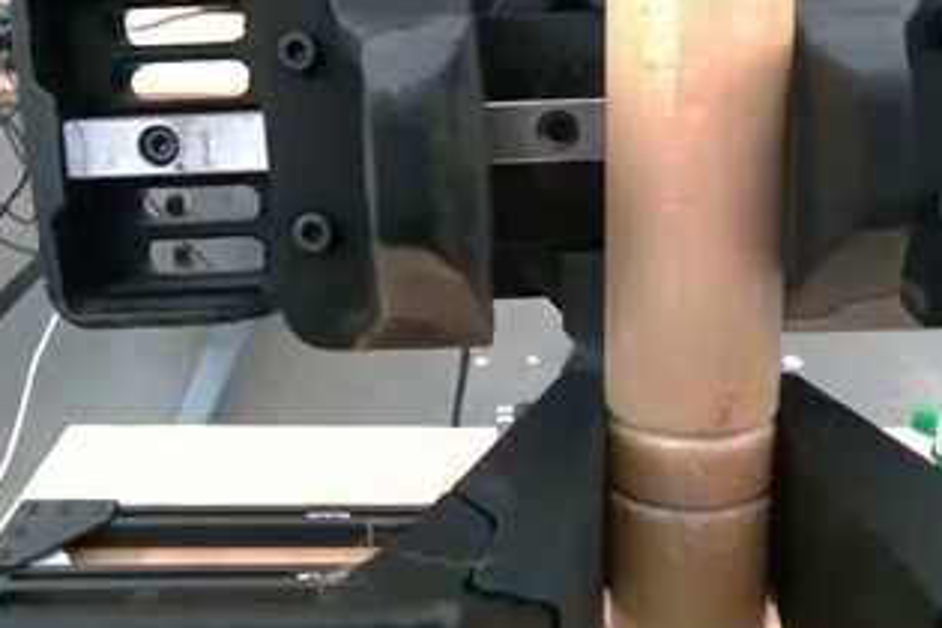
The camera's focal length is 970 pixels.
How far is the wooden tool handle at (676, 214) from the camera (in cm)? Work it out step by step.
Physical size ≈ 1.6 cm
Opposite edges: (609, 214), (783, 215)
Apparent size = √((783 - 609)² + (215 - 214)²) = 174 px
Depth = focal length · physical size / apparent size = 970 · 1.6 / 174 = 8.9 cm
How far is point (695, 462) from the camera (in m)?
0.091
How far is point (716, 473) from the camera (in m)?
0.092
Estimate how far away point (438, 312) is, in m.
0.104
